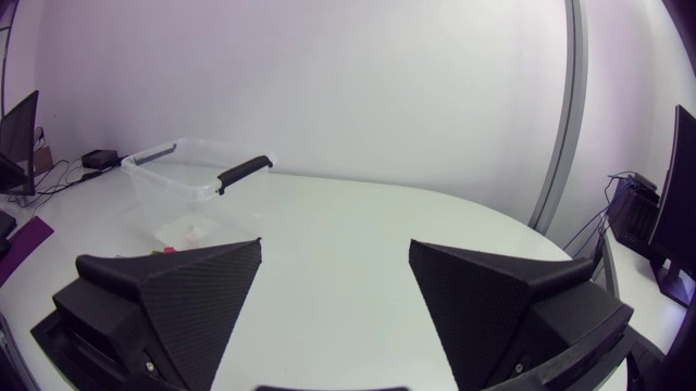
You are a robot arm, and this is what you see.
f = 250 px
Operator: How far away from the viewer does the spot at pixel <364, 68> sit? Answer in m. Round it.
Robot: 0.66 m
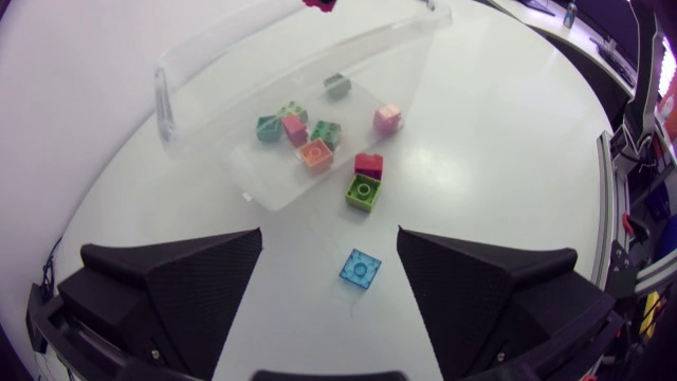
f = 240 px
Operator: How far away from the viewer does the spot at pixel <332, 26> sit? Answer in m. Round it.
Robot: 0.31 m
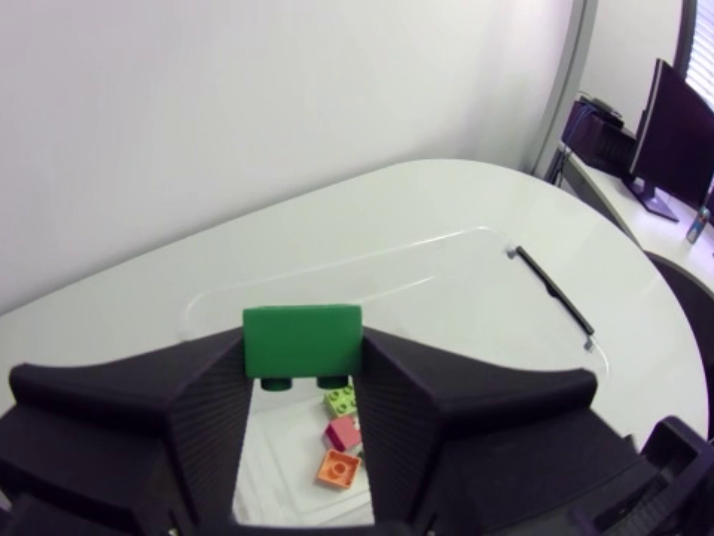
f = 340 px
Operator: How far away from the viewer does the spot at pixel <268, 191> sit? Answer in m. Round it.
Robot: 0.55 m
